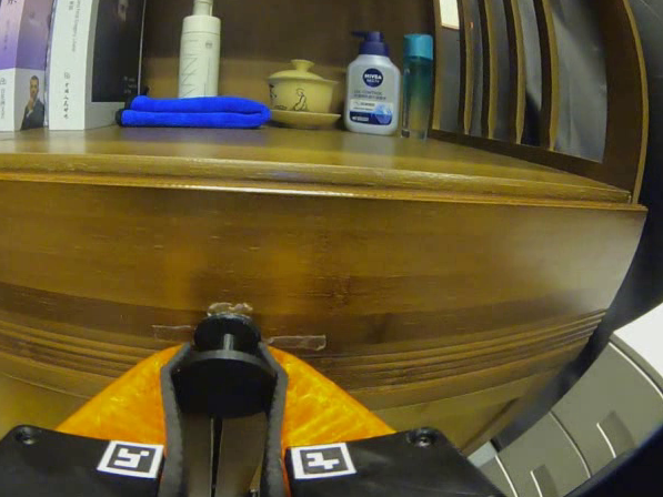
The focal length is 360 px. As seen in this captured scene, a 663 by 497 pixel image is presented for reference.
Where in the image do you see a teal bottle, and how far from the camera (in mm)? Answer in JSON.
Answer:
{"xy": [419, 81], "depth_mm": 360}

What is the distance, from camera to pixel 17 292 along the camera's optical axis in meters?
0.12

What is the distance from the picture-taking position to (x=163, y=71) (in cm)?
37.5

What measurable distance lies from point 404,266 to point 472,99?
0.33m

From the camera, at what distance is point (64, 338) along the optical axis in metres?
0.13

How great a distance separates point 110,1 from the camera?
20.0cm

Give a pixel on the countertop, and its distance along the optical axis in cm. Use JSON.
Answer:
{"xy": [225, 163], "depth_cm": 13.2}

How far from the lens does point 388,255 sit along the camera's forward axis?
154mm

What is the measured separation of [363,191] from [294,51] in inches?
14.82

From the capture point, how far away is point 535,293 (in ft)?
0.62

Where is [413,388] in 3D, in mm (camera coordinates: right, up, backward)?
(52, -92, -192)

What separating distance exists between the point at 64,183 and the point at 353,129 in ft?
1.08

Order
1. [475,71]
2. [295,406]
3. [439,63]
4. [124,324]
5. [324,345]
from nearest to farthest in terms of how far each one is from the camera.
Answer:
[295,406] → [124,324] → [324,345] → [475,71] → [439,63]

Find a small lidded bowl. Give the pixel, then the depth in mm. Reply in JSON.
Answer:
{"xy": [302, 90], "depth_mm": 328}

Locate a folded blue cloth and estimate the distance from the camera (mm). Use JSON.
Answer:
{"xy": [194, 110], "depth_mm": 277}

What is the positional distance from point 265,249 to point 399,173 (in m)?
0.07

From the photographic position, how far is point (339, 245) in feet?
0.48

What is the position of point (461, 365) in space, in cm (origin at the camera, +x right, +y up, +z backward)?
(8.0, -7.9, -19.6)

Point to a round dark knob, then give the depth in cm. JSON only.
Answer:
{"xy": [225, 337], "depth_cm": 13.2}

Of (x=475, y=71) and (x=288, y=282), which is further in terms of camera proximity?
(x=475, y=71)

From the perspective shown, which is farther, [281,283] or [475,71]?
[475,71]

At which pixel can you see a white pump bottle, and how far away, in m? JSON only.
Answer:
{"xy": [200, 41], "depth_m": 0.294}

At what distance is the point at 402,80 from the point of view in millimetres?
382
